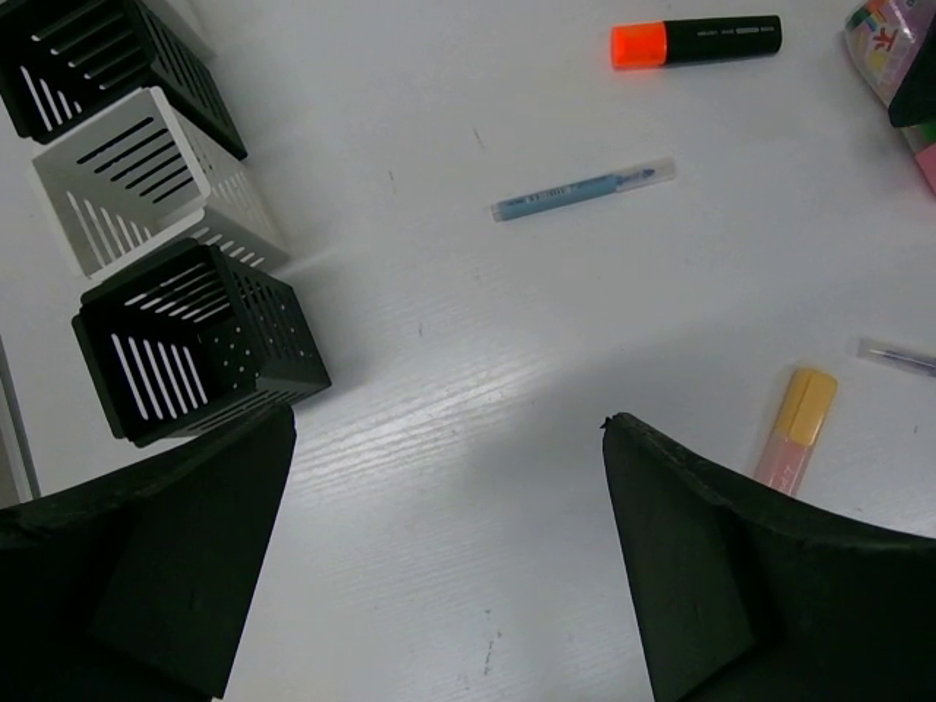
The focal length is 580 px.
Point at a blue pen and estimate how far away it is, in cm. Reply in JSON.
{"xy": [658, 171], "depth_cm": 36.8}
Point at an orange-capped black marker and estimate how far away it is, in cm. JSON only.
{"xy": [654, 44], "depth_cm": 36.1}
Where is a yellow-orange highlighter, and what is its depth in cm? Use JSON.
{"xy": [810, 394], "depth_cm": 33.6}
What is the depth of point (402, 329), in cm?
37.8
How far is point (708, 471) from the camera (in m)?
0.099
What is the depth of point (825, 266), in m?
0.354
